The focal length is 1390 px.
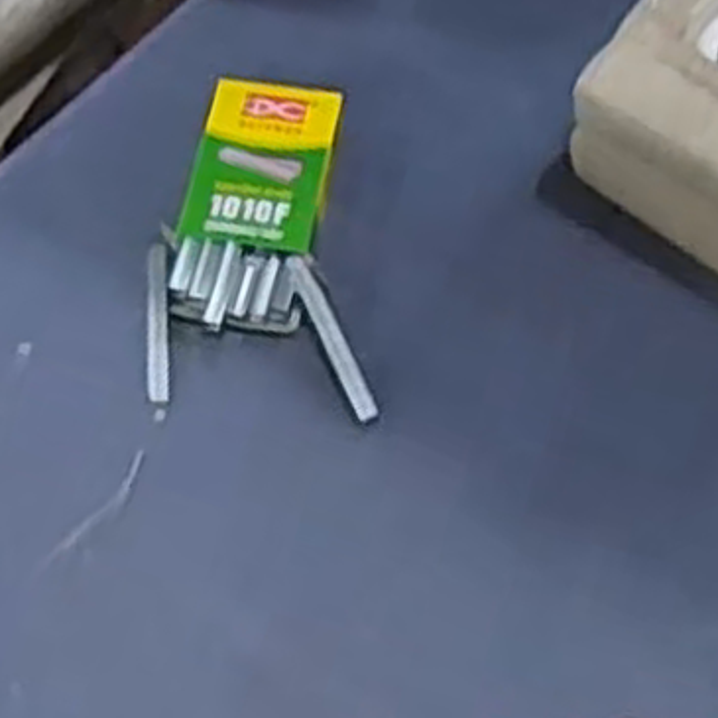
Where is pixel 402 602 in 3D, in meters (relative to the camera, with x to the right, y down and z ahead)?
(0.023, 0.127, 0.723)

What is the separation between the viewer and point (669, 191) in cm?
74.5

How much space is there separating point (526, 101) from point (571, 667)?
354 millimetres

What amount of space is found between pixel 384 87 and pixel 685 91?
0.227 m

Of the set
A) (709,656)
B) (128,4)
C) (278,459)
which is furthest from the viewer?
(128,4)

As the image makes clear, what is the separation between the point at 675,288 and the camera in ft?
2.588

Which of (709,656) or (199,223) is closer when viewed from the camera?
(709,656)

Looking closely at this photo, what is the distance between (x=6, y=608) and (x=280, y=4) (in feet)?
1.315

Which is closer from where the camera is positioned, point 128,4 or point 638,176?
point 638,176

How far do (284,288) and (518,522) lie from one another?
0.610ft

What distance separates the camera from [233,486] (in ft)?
2.466

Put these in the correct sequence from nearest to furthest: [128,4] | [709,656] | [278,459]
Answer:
1. [709,656]
2. [278,459]
3. [128,4]

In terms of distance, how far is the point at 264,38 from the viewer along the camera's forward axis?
2.845 ft

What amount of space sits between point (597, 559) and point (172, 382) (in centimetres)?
25.1

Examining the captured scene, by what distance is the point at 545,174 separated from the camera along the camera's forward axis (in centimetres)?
83.4

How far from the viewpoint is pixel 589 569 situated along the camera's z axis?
2.354 ft

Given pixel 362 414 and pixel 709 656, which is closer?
pixel 709 656

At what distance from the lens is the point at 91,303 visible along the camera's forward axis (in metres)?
0.797

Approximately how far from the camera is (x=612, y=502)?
0.731 m

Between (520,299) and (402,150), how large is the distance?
0.401 ft

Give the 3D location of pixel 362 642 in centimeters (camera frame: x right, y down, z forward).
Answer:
(0.2, 14.6, 71.8)

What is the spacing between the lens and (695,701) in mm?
674

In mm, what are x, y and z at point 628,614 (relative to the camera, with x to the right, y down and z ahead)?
(138, 131, 703)
